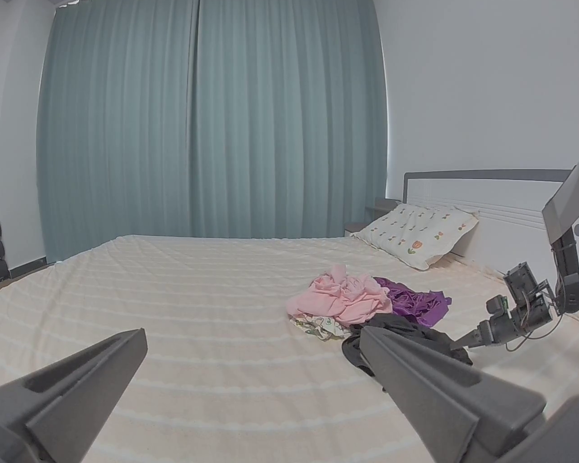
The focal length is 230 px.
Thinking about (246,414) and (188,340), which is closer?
(246,414)

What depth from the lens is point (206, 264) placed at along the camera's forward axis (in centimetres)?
100.6

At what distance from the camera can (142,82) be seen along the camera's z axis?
149.0 cm

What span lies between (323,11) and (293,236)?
1.986m

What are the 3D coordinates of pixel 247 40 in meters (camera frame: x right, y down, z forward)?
(-0.287, -1.556, 1.541)

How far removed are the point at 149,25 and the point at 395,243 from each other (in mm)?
2554

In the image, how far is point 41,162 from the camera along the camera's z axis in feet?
4.802

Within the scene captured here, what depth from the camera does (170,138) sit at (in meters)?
1.624

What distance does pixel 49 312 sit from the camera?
44.7cm

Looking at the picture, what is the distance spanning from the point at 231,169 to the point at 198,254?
853mm

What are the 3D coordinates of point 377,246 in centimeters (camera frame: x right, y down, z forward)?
(50.2, 8.8, 132.1)

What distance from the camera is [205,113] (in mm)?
1619

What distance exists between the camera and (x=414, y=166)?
153.2 cm

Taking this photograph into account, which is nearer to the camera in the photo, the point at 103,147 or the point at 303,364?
the point at 303,364

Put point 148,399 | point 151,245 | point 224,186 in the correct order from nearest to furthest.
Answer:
point 148,399 → point 151,245 → point 224,186

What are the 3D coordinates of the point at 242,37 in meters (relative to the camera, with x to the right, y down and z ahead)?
(-0.335, -1.585, 1.529)

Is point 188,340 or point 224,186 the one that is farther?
point 224,186

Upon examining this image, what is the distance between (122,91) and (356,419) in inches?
95.66

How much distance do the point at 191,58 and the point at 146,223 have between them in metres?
1.447

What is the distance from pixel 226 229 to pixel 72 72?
2.186 meters

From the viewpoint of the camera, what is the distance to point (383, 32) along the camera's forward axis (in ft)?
5.163

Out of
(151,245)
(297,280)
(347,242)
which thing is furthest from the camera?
(347,242)

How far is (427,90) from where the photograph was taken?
1.263 meters
